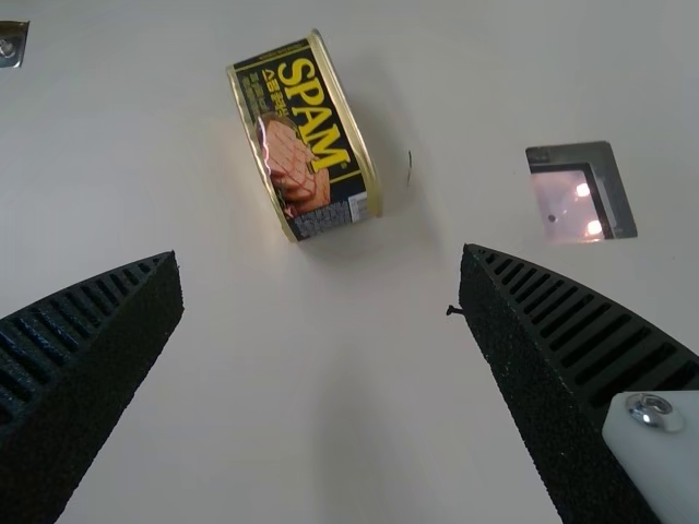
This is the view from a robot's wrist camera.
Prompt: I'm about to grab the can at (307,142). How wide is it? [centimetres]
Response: Probably around 5 centimetres.

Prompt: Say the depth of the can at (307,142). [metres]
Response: 0.20 metres.

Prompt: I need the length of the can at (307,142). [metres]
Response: 0.09 metres or so.

